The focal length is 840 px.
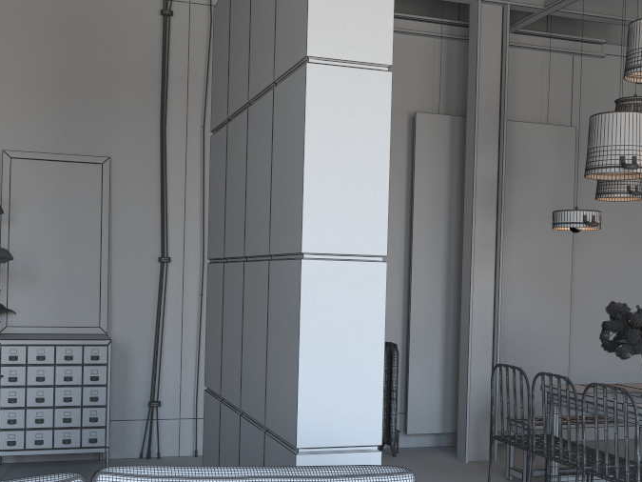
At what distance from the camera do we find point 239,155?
15.4 feet

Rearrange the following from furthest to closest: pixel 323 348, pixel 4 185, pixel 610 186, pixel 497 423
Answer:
pixel 497 423
pixel 4 185
pixel 610 186
pixel 323 348

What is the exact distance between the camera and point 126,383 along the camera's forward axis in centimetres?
681

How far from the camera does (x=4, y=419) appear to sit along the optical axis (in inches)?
231

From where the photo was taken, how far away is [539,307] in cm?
788

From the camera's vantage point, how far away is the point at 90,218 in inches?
264

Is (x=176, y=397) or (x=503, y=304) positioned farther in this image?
(x=503, y=304)

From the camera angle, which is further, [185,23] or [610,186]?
[185,23]

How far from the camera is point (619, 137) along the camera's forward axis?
539 centimetres

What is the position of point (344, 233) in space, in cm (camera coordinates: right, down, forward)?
(10, -3, 360)

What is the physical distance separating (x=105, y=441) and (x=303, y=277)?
3.25 metres

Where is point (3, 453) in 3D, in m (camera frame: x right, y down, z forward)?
(-2.25, 1.51, 5.86)

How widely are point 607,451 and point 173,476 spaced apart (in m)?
2.99

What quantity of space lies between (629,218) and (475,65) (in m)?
2.49

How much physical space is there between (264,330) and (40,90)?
3.65 metres

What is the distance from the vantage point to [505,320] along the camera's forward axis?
25.4 feet

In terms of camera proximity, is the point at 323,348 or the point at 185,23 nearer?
the point at 323,348

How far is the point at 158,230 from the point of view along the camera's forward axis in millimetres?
6937

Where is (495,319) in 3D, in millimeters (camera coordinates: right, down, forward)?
(1483, 671, 7197)

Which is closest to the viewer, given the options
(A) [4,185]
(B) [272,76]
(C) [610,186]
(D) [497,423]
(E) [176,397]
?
(B) [272,76]

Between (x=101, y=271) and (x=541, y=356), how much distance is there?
408 cm

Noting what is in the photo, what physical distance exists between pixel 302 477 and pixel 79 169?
476 centimetres

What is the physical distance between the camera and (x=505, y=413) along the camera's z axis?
7.73m
